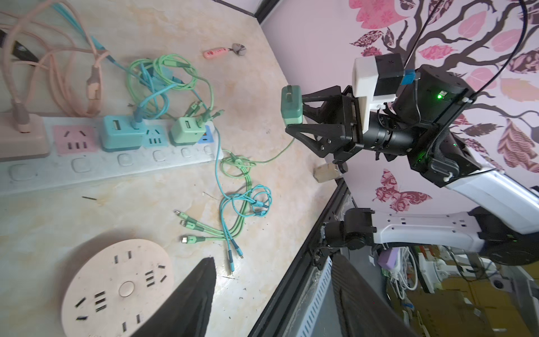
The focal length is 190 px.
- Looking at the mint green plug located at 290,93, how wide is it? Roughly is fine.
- About 3 centimetres across.
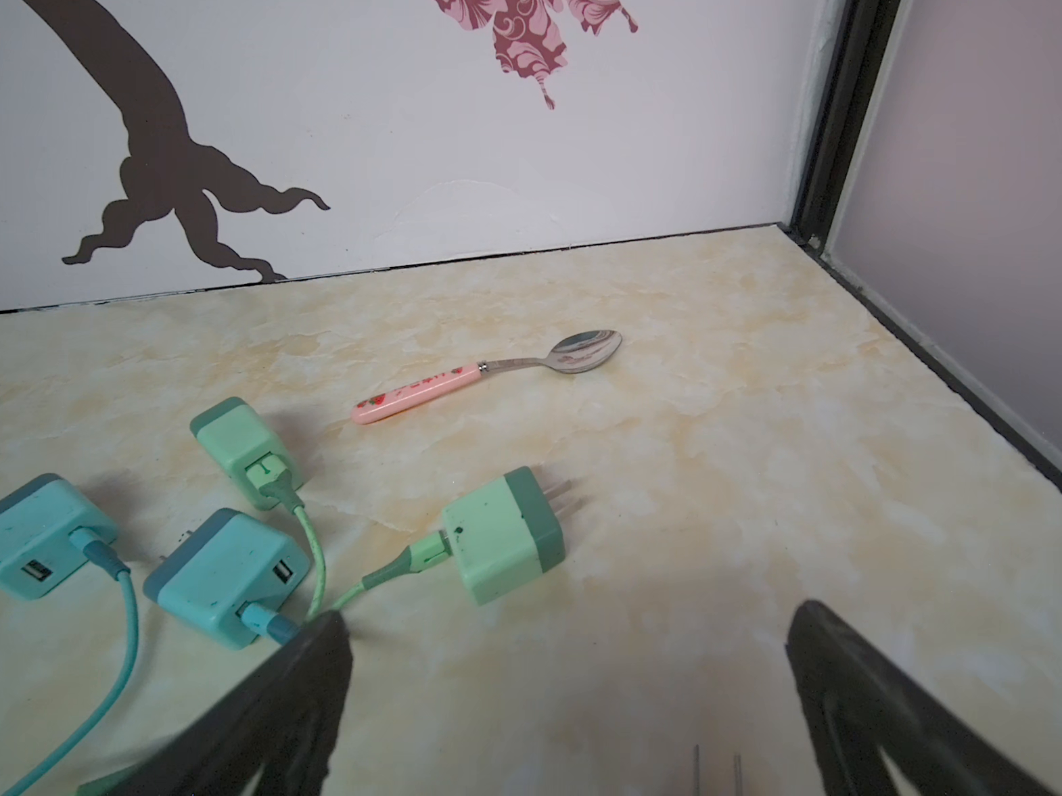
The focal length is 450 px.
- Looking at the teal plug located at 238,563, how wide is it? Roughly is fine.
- About 5 centimetres across.
